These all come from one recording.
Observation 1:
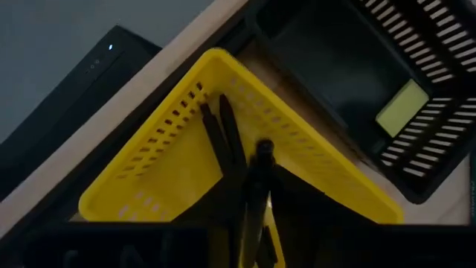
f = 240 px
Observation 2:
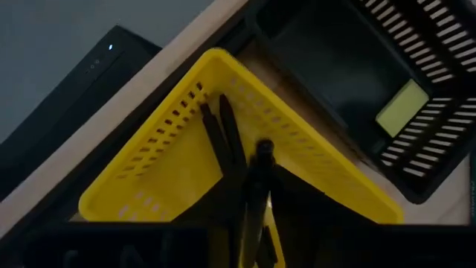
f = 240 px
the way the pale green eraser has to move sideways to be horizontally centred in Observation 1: left.
